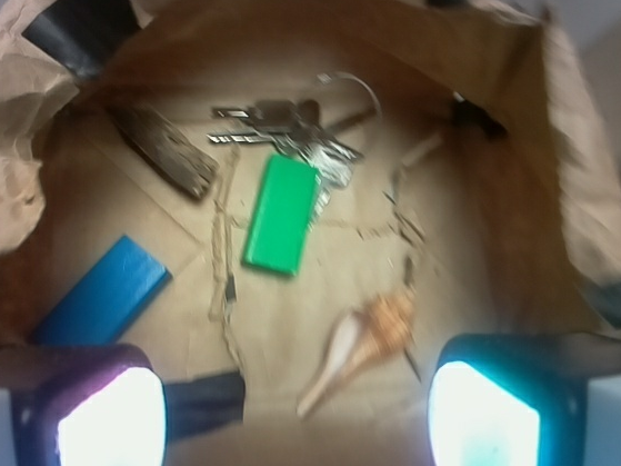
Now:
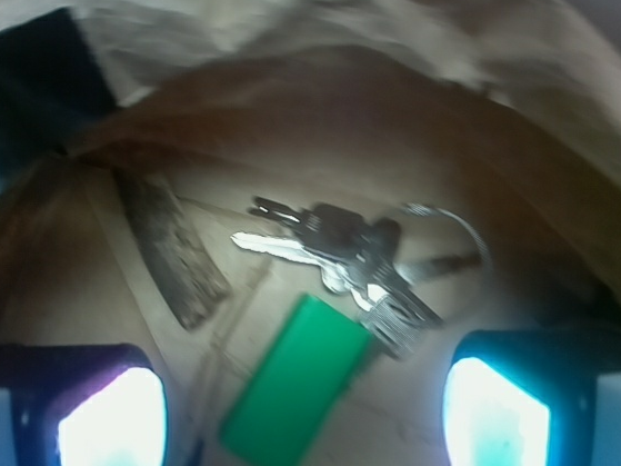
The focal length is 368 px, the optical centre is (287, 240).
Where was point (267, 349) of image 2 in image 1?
[255, 201]
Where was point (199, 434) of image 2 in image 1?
[228, 270]
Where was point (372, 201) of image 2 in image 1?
[293, 90]
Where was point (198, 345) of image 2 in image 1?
[207, 212]
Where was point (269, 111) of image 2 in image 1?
[207, 39]
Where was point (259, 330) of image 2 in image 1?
[245, 193]
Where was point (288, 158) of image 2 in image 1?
[227, 73]
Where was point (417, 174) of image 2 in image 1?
[317, 60]
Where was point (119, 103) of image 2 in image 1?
[140, 25]
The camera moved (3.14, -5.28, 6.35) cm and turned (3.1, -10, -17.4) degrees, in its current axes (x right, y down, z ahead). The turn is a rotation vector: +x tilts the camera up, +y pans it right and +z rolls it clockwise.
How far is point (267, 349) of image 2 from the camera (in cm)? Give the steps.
Same point in image 1: (255, 201)
Lens distortion: small
With the camera's turn undone = (255, 201) rotated by (-3.1, 10, 17.4) degrees = (329, 223)
Shift in y = 223 - 349 = -126 px
Pixels from centre = 223 - 240 = -17 px
Depth = (focal length × move down - pixels from centre × move ahead) / shift = (368 × (-5.28) - (-17) × 6.35) / (-126) = (-1943.04 - (-107.95)) / (-126) = -1835.09 / (-126) = 14.6 cm
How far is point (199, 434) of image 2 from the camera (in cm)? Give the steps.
Same point in image 1: (228, 270)
Lens distortion: small
With the camera's turn undone = (228, 270) rotated by (-3.1, 10, 17.4) degrees = (282, 280)
Shift in y = 280 - 434 = -154 px
Pixels from centre = 280 - 240 = 40 px
Depth = (focal length × move down - pixels from centre × move ahead) / shift = (368 × (-5.28) - 40 × 6.35) / (-154) = (-1943.04 - 254) / (-154) = -2197.04 / (-154) = 14.3 cm
